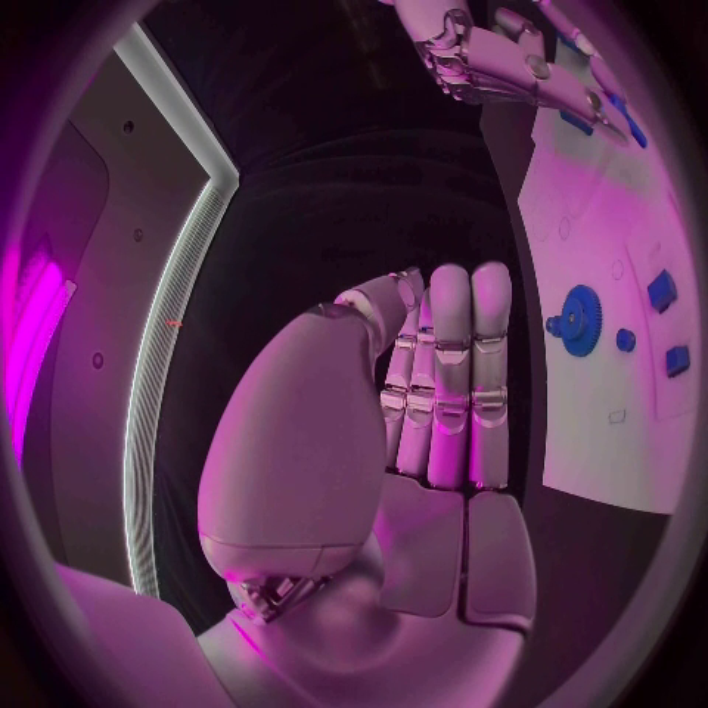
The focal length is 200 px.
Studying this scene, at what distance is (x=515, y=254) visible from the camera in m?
0.495

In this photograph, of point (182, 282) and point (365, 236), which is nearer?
point (365, 236)

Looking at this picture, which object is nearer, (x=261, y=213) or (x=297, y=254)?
(x=297, y=254)

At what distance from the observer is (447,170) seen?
65.2 centimetres

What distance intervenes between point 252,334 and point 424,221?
750mm

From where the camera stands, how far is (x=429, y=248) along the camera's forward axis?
59.0 centimetres

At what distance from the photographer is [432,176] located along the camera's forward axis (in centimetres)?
66.4

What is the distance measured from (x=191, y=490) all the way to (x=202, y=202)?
5.293 ft

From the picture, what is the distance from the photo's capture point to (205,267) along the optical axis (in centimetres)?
112.7

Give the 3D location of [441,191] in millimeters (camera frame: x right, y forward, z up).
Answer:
(330, 633, 506)

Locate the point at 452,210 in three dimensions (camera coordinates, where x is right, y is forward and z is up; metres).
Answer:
(0.344, 0.600, 0.416)

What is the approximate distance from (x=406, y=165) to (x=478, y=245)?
459 mm

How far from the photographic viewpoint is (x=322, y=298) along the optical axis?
26.69 inches

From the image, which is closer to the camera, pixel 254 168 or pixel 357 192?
pixel 357 192

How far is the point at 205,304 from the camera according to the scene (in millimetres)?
990

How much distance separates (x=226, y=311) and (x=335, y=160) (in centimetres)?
86.9

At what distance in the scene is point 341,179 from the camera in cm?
82.3
